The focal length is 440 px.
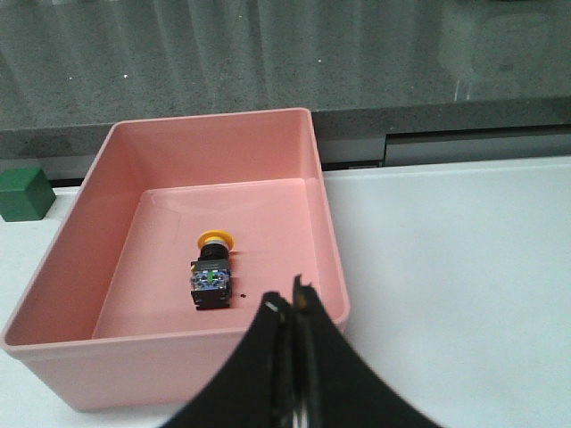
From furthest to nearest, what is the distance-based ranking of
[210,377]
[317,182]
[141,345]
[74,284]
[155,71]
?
[155,71], [317,182], [74,284], [210,377], [141,345]

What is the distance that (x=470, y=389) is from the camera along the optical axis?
35.6cm

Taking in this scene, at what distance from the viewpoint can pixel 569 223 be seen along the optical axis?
496mm

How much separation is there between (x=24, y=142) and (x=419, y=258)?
1.645 ft

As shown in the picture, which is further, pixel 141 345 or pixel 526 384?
pixel 526 384

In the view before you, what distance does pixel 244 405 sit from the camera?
0.219 ft

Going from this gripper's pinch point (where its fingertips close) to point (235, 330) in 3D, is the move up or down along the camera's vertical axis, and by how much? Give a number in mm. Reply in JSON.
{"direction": "down", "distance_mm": 52}

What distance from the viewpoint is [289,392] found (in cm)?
8.4

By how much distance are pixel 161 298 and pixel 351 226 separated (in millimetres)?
226

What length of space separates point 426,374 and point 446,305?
78 millimetres

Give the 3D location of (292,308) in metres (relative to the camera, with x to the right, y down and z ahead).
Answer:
(0.002, 0.024, 0.101)

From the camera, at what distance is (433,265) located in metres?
0.460

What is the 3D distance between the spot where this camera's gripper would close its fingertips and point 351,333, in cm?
30.4

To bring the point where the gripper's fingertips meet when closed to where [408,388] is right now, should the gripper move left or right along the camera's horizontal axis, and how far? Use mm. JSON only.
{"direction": "right", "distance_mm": 99}

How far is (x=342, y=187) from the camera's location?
1.870 ft

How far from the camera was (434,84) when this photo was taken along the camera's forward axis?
585 mm

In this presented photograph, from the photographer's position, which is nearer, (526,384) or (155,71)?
(526,384)

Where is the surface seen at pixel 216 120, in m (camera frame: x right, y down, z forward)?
(-0.080, -0.100, 0.531)

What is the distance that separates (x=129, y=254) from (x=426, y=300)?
0.320 m

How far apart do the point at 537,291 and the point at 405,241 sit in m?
0.133

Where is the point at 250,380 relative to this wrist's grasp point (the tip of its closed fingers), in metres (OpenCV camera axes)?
(-0.008, -0.002, -0.043)

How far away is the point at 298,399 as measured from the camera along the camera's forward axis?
0.328ft

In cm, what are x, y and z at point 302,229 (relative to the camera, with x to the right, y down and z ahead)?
(2.3, 3.0, 50.8)

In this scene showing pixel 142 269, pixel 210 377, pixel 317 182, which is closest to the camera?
pixel 210 377

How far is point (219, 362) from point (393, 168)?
37.7 centimetres

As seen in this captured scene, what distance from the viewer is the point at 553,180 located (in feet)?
1.824

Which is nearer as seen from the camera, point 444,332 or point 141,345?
point 141,345
